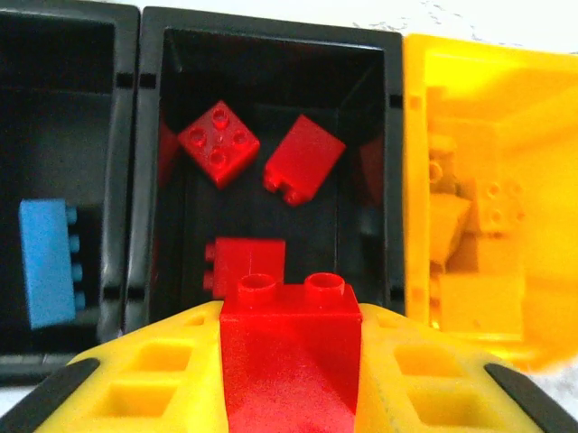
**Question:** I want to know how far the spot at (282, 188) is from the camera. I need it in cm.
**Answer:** 22.2

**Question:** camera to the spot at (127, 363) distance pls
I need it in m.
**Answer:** 0.063

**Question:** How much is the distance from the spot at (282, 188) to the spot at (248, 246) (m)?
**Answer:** 0.048

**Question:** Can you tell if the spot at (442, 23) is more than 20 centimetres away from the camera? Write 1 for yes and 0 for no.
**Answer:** 1

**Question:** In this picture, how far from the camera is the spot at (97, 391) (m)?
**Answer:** 0.055

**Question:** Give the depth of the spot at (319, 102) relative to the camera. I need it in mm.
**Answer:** 230

